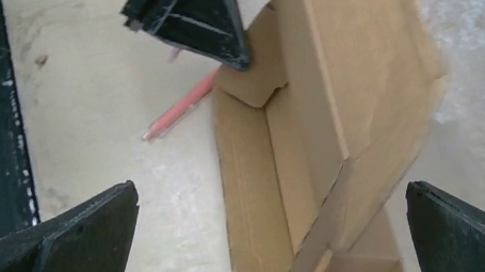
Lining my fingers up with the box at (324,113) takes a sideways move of 21 mm right.
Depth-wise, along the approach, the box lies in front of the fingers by 42 mm.
